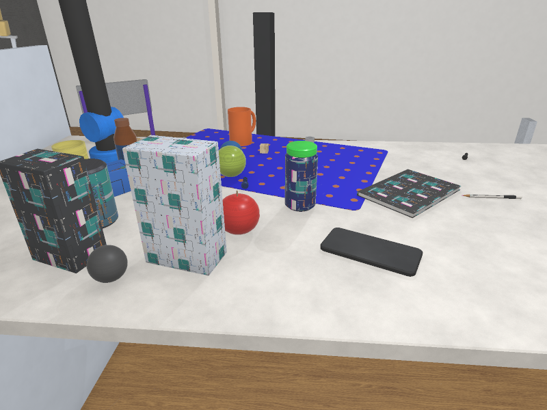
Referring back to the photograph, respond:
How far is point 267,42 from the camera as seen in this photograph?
83.24 inches

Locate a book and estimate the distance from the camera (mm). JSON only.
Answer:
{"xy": [409, 192], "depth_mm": 746}

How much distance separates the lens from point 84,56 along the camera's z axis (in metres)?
0.819

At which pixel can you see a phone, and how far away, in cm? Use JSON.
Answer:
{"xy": [373, 251], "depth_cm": 56.6}

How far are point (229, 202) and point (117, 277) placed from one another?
0.199 meters

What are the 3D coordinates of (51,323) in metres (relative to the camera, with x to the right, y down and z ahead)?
(-0.274, 0.146, 0.451)

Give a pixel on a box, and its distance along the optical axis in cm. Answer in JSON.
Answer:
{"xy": [54, 207], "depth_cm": 48.5}

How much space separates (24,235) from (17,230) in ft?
0.430

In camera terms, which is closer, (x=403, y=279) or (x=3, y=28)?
(x=403, y=279)

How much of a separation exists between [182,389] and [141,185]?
110.8 centimetres

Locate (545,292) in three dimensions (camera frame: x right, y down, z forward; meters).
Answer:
(0.365, 0.118, 0.491)

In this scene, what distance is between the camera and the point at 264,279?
1.706ft

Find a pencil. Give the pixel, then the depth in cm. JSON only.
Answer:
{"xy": [493, 196], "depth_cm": 73.9}

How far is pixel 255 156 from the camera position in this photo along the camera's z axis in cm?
97.4

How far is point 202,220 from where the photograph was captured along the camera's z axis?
485mm

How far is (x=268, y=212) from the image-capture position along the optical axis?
2.292 feet

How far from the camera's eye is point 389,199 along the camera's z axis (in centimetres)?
71.6

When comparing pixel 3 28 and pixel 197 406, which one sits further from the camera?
pixel 197 406

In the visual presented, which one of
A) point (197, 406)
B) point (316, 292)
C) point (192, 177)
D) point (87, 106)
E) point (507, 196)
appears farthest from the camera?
point (197, 406)

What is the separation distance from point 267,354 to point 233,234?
100.7cm

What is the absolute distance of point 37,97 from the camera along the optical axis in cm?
102.2
